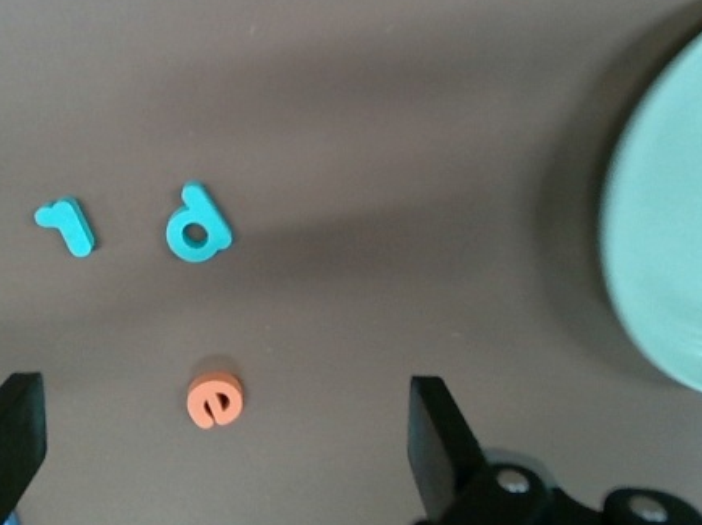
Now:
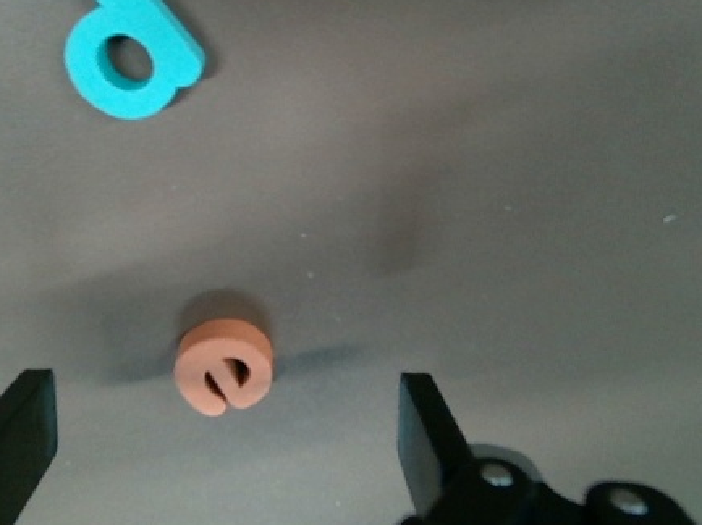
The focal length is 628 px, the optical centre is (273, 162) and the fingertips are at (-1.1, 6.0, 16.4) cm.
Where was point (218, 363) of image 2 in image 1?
[212, 396]
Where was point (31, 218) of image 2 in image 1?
[126, 306]
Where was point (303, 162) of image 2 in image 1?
[273, 289]
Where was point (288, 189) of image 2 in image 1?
[263, 302]
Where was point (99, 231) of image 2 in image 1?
[160, 317]
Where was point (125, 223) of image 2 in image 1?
[175, 314]
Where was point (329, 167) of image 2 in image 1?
[286, 292]
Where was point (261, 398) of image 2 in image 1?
[235, 417]
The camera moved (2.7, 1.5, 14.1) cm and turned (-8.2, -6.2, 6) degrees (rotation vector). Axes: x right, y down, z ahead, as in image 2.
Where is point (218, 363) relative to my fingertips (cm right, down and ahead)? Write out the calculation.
Same point in image 1: (212, 396)
Lens distortion: small
Without the rotation = (212, 396) rotated by (8.2, 6.2, -6) degrees = (300, 299)
Shift in x = 300 − 218 = 82 px
Pixels from centre = 300 − 273 = 27 px
Depth = (focal length × move right − pixels from centre × move ahead) / shift = (628 × 2.7 − 27 × 14.1) / 82 = (1695.6 − 380.7) / 82 = 1314.9 / 82 = 16.0 cm
Right of the camera = (x − centre x) × depth / focal length = (218 − 273) × 16.0 / 628 = -1.4 cm
Down from the camera = (y − centre y) × depth / focal length = (363 − 162) × 16.0 / 628 = 5.1 cm
From the fingertips = (right, down, depth) − fingertips = (-1.4, 5.1, 16.0) − (-1.1, 6.0, 16.4) = (-0.3, -0.9, -0.4) cm
Between the fingers? yes
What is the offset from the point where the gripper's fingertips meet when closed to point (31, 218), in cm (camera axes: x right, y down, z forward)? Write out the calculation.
Same point in image 1: (126, 306)
Lens distortion: small
Without the rotation = (126, 306) rotated by (8.2, 6.2, -6) degrees = (209, 223)
Shift in x = 209 − 31 = 178 px
Pixels from centre = 209 − 273 = -64 px
Depth = (focal length × move right − pixels from centre × move ahead) / shift = (628 × 2.7 − (-64) × 14.1) / 178 = (1695.6 − (-902.4)) / 178 = 2598 / 178 = 14.6 cm
Right of the camera = (x − centre x) × depth / focal length = (31 − 273) × 14.6 / 628 = -5.6 cm
Down from the camera = (y − centre y) × depth / focal length = (218 − 162) × 14.6 / 628 = 1.3 cm
From the fingertips = (right, down, depth) − fingertips = (-5.6, 1.3, 14.6) − (-1.1, 6.0, 16.4) = (-4.5, -4.7, -1.8) cm
Between the fingers? no
